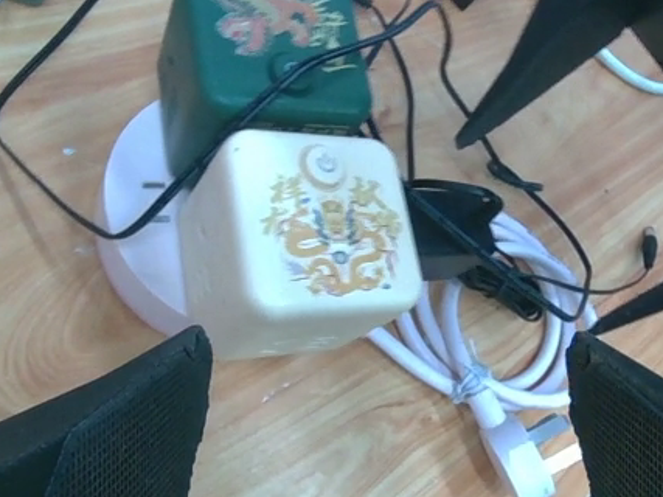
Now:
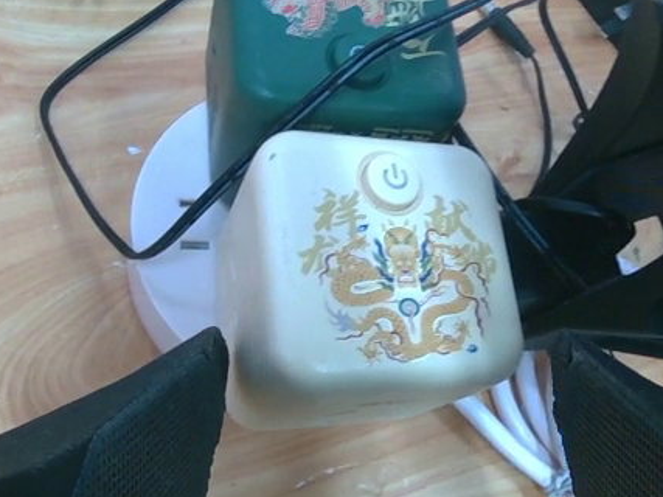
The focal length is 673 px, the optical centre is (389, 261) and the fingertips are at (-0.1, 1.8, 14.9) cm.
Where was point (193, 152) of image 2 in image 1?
[150, 146]
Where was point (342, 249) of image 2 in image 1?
[291, 216]
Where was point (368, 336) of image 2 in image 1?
[313, 278]
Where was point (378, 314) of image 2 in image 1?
[319, 263]
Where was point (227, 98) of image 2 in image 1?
[189, 104]
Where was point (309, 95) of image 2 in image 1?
[256, 101]
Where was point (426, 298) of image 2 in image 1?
[352, 251]
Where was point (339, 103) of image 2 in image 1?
[278, 106]
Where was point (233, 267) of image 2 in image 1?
[200, 234]
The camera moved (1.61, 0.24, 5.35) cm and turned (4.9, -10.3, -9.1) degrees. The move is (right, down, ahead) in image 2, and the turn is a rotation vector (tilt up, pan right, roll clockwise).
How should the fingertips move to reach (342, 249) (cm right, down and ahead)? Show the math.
Same point in image 1: (291, 216)
Lens distortion: small
With the camera's turn undone = (291, 216) rotated by (-4.9, 10.3, 9.1) degrees = (416, 268)
Shift in x = 416 - 342 = 74 px
Pixels from centre = 416 - 389 = 27 px
Depth = (focal length * move right - pixels from centre * move ahead) / shift = (673 * 1.61 - 27 * 5.35) / 74 = (1083.53 - 144.45) / 74 = 939.08 / 74 = 12.7 cm
Right of the camera = (x - centre x) * depth / focal length = (342 - 389) * 12.7 / 673 = -0.9 cm
Down from the camera = (y - centre y) * depth / focal length = (249 - 261) * 12.7 / 673 = -0.2 cm
From the fingertips = (right, down, depth) - fingertips = (-0.9, -0.2, 12.7) - (-0.1, 1.8, 14.9) = (-0.8, -2.0, -2.2) cm
Would the fingertips close on that exact spot? no
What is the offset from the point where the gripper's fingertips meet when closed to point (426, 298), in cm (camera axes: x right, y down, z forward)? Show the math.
Same point in image 1: (352, 251)
Lens distortion: small
With the camera's turn undone = (352, 251) rotated by (-4.9, 10.3, 9.1) degrees = (471, 313)
Shift in x = 471 - 426 = 45 px
Pixels from centre = 471 - 389 = 82 px
Depth = (focal length * move right - pixels from centre * move ahead) / shift = (673 * 1.61 - 82 * 5.35) / 45 = (1083.53 - 438.7) / 45 = 644.83 / 45 = 14.3 cm
Right of the camera = (x - centre x) * depth / focal length = (426 - 389) * 14.3 / 673 = 0.8 cm
Down from the camera = (y - centre y) * depth / focal length = (298 - 261) * 14.3 / 673 = 0.8 cm
From the fingertips = (right, down, depth) - fingertips = (0.8, 0.8, 14.3) - (-0.1, 1.8, 14.9) = (0.9, -1.0, -0.6) cm
Would the fingertips close on that exact spot? maybe
